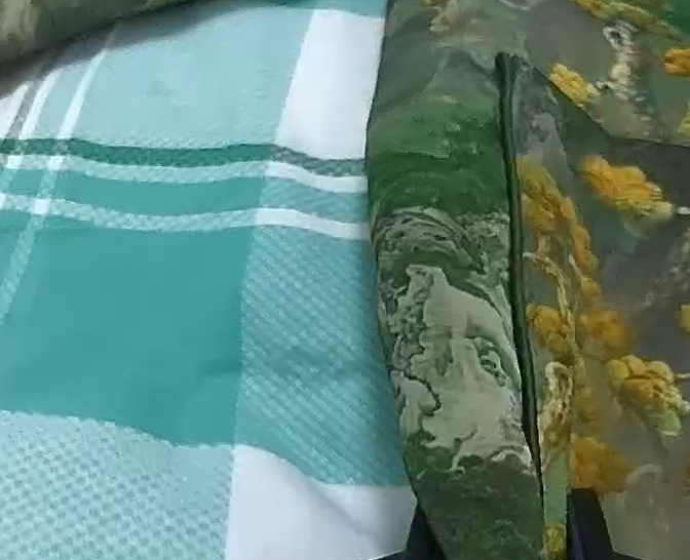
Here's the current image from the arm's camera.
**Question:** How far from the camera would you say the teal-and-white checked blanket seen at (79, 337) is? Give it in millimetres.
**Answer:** 167

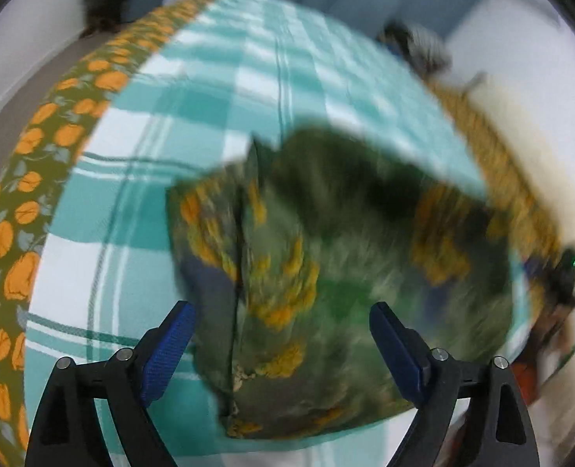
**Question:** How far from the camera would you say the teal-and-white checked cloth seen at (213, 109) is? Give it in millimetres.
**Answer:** 277

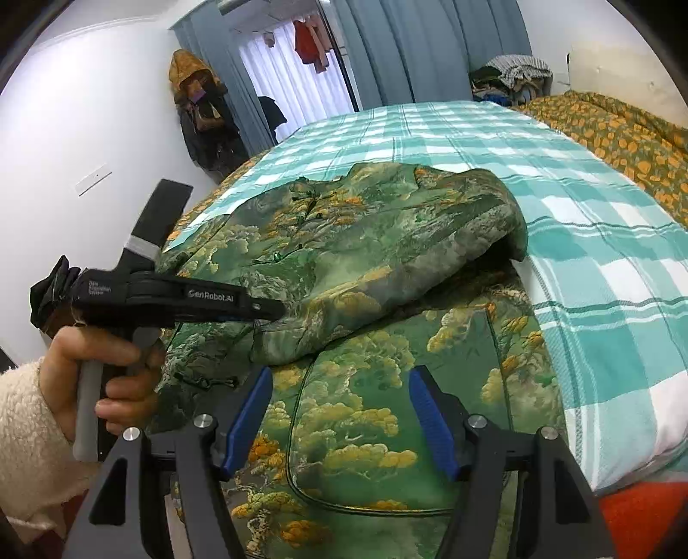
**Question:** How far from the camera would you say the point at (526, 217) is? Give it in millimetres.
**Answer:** 301

